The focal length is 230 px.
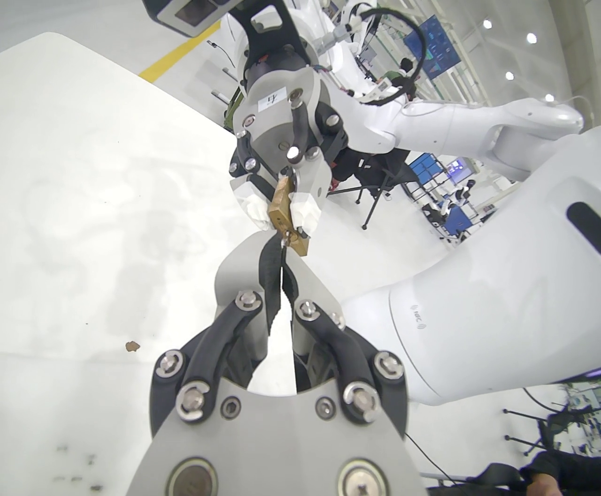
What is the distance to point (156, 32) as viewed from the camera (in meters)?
1.93

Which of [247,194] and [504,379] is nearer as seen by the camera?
[247,194]

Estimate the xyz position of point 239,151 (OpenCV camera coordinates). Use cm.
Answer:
(-3.0, -6.7, 15.2)

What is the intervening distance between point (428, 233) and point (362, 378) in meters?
5.53

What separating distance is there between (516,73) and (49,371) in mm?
6713

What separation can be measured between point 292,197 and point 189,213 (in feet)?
1.02

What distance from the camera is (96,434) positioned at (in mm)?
188

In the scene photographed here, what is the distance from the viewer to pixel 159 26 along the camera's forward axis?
2037mm

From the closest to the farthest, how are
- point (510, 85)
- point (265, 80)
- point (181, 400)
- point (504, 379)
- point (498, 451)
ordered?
point (181, 400) → point (265, 80) → point (504, 379) → point (498, 451) → point (510, 85)

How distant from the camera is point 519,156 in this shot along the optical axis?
348 mm

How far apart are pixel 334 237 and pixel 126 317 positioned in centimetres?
191.7

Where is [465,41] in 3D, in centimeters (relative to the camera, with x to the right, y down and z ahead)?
(339.1, -391.7, 374.5)

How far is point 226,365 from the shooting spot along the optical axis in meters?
0.07

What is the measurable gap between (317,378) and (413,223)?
16.423 feet

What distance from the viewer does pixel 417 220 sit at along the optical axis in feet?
15.54

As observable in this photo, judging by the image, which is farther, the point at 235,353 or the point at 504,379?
the point at 504,379

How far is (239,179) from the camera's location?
0.14 meters

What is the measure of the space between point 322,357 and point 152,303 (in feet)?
0.91

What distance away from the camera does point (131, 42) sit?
162.0 centimetres

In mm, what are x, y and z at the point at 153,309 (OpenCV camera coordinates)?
(-166, 75, 280)

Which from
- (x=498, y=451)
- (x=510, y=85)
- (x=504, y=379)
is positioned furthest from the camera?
(x=510, y=85)

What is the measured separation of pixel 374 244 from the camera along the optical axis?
261.6cm

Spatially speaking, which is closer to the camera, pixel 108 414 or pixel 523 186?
pixel 108 414
